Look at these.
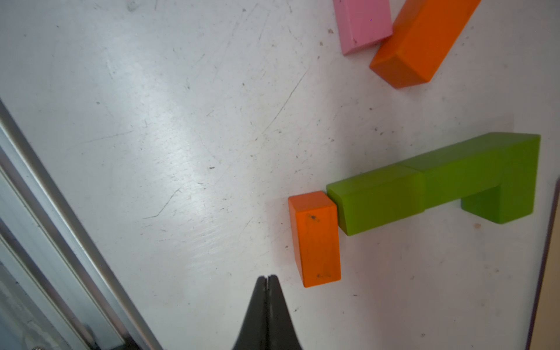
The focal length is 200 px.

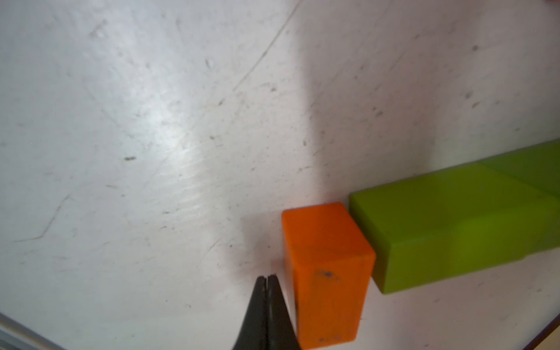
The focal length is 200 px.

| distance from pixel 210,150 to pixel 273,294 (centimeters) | 6 |
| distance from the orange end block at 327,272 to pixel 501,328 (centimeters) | 26 |
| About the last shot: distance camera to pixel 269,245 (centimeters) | 10 |
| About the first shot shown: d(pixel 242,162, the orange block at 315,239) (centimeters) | 8 |
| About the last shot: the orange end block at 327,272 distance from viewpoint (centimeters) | 7 |
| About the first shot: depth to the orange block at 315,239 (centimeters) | 14 |
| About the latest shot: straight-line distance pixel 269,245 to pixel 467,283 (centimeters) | 16 |
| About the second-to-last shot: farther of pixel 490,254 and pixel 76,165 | pixel 490,254 |
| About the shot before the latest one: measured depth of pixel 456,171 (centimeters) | 14 |
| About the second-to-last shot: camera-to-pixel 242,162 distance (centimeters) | 15 |
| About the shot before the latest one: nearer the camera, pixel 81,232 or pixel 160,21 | pixel 160,21 |
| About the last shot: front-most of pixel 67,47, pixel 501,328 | pixel 67,47 |
